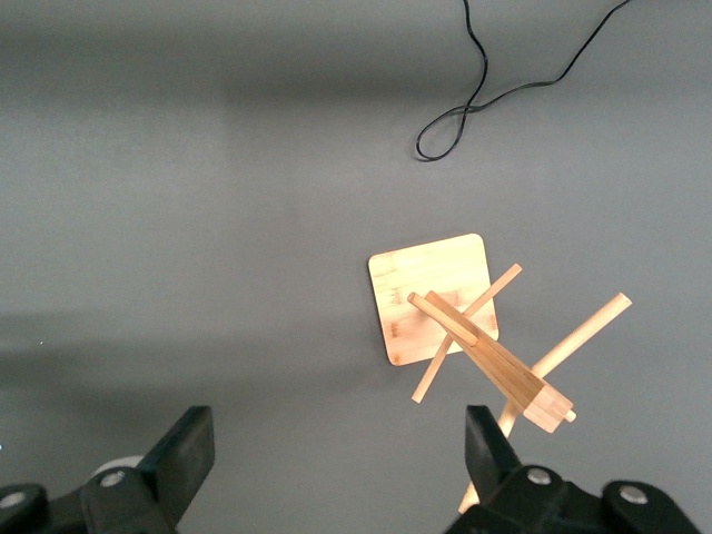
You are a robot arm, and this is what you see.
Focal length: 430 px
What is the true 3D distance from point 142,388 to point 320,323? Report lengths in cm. 26.6 centimetres
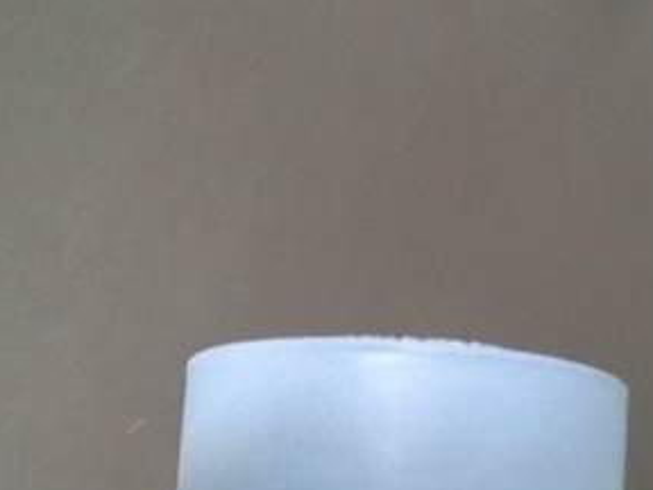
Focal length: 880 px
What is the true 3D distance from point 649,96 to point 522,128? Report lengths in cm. 7.7 centimetres
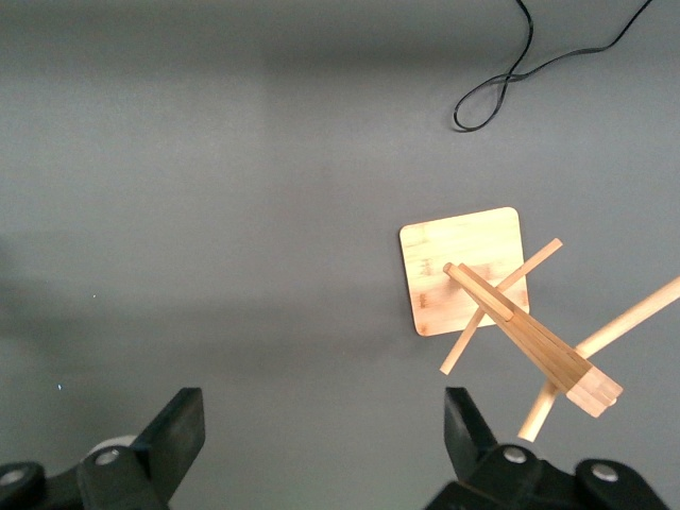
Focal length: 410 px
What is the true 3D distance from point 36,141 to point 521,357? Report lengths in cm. 75.4 centimetres
